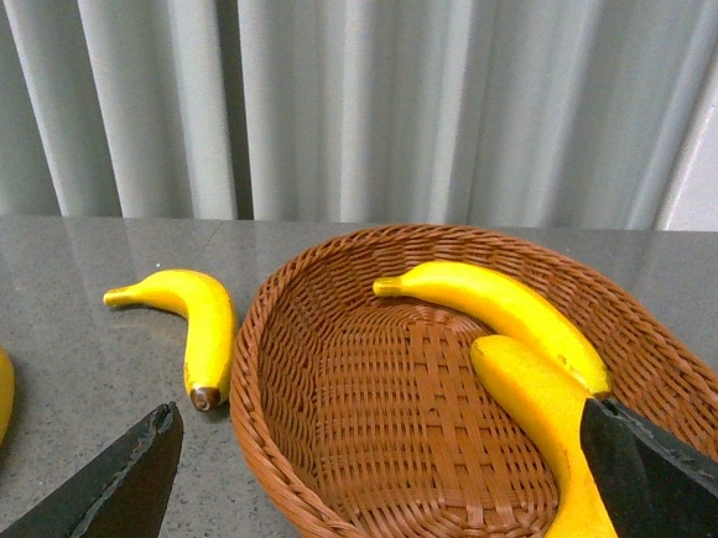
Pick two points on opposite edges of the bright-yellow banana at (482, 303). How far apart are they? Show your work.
Physical size: about 15.6 cm
Opposite edges: (410, 271), (599, 356)
Size in the image = sqrt((599 - 410)^2 + (356 - 271)^2) = 207 px
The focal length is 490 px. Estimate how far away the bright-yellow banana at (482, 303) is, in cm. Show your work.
Distance = focal length * physical size / size in the image = 490 * 15.6 / 207 = 36.9 cm
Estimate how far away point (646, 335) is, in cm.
30.2
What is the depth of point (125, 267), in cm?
51.6
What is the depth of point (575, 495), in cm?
21.2
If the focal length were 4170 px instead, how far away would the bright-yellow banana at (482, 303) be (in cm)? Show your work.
Distance = focal length * physical size / size in the image = 4170 * 15.6 / 207 = 314.3 cm
